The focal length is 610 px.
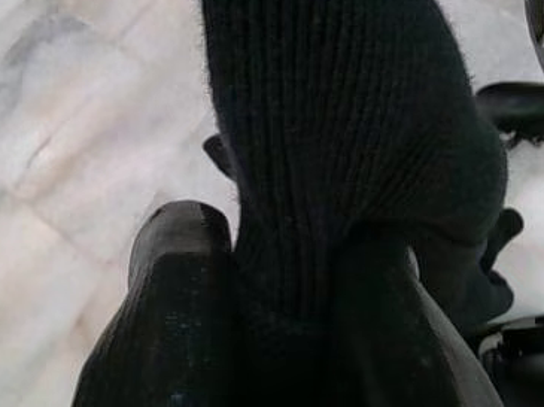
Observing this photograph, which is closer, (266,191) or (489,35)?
(266,191)

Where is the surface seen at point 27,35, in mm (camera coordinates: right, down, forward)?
(-376, -259, 883)

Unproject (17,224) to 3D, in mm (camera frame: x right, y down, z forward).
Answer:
(-366, 30, 830)

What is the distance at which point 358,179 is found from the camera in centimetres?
7.4

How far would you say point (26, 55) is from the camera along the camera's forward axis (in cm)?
87.6

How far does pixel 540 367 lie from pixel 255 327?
322mm

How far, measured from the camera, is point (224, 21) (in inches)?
2.44

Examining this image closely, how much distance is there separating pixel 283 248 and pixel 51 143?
84.1 centimetres

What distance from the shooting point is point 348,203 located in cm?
7.4

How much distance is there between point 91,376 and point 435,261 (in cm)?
7.4

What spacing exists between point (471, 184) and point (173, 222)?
0.046m

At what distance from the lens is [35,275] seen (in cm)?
81.0

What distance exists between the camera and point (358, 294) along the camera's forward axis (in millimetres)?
68

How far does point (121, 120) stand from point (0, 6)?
0.978 feet

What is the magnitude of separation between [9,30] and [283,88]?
956 mm

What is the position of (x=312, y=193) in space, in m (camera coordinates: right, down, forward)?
(0.005, -0.001, 0.070)

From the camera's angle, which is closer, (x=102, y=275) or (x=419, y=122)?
(x=419, y=122)

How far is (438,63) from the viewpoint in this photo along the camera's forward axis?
0.245 feet

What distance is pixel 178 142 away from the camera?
80.8 cm

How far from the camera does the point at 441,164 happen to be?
0.084m

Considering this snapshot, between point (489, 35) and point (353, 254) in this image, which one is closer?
point (353, 254)
